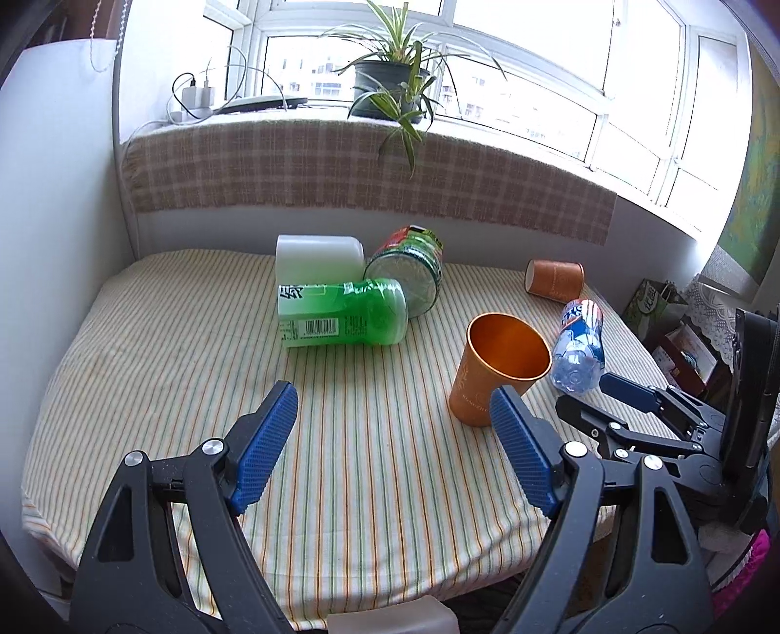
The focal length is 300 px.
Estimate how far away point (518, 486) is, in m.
0.201
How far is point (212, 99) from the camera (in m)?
0.434
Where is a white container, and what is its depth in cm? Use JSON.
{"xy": [304, 258], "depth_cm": 30.0}
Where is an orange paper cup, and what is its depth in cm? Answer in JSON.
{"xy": [554, 280], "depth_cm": 40.0}
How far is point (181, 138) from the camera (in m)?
0.305
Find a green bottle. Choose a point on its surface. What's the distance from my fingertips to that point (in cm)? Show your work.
Where the fingertips would meet: pixel (390, 388), depth: about 13.1 cm
Green bottle: pixel (366, 311), depth: about 26.3 cm
Forward = object depth - fingertip depth = 26.3 - 13.1 = 13.2 cm
Right of the fingertips: about -2.1 cm
Down from the fingertips: about -3.3 cm
Straight-line distance = sqrt(forward^2 + right^2 + down^2) = sqrt(13.2^2 + (-2.1)^2 + (-3.3)^2) = 13.8 cm
